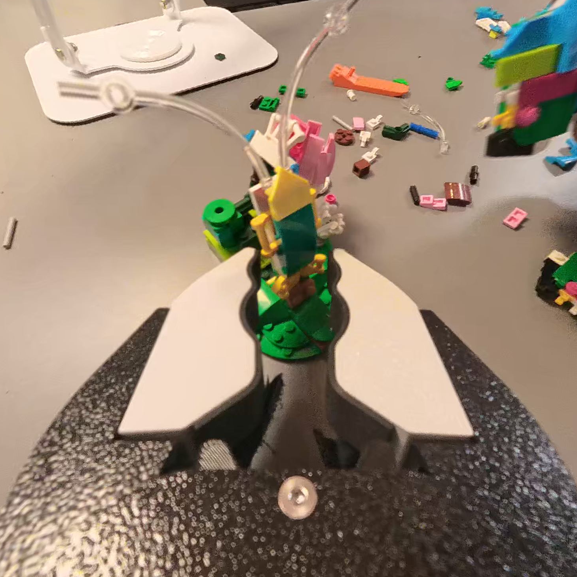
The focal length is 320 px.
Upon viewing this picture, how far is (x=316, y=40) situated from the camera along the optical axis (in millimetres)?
180

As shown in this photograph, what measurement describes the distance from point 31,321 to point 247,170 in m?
0.16

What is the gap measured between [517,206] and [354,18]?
0.32 m

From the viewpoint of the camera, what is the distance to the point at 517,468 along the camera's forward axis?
58 mm

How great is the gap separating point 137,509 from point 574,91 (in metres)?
0.17

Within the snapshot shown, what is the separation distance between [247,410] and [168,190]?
199 mm

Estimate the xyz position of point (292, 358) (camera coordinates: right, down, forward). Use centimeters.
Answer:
(0.2, 3.4, 16.2)

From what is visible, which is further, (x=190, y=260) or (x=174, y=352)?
(x=190, y=260)

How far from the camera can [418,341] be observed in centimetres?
8.4

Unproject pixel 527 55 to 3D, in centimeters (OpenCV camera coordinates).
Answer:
(7.7, -7.5, 9.8)

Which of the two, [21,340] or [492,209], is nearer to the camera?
[21,340]

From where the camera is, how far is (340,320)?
10.0 centimetres

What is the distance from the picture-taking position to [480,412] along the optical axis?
0.219ft

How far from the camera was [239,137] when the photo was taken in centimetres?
14.5

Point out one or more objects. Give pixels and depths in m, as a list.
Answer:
- orange brick separator [366, 85]: 0.285 m
- wing [555, 68]: 0.101 m
- lego model [294, 233]: 0.121 m

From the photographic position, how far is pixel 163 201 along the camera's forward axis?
8.73 inches

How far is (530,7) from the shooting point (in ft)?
1.25
